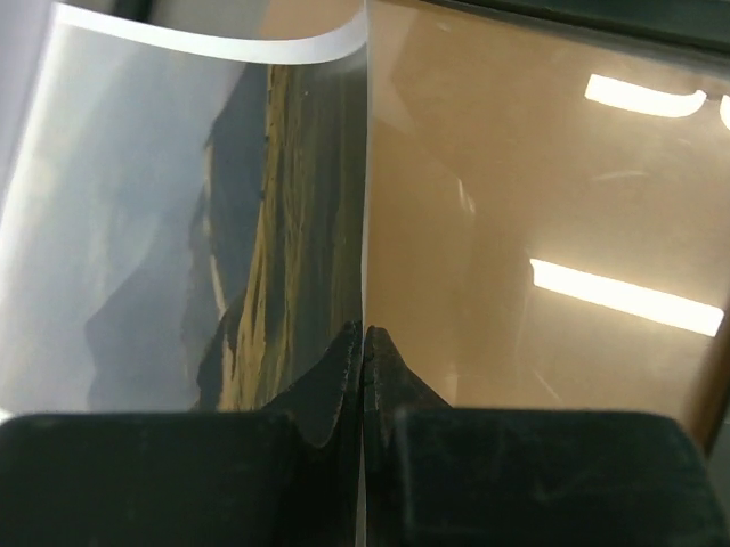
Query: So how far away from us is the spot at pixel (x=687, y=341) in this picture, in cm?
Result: 25.3 centimeters
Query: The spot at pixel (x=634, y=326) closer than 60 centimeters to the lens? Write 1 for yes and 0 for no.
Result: 1
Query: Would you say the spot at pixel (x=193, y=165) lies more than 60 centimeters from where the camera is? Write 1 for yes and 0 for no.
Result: 0
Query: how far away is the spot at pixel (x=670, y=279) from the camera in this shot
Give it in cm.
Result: 25.5 centimeters
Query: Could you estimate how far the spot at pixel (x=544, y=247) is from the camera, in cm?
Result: 27.1 centimeters
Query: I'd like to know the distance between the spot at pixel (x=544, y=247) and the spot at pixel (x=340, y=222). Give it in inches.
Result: 4.6 inches
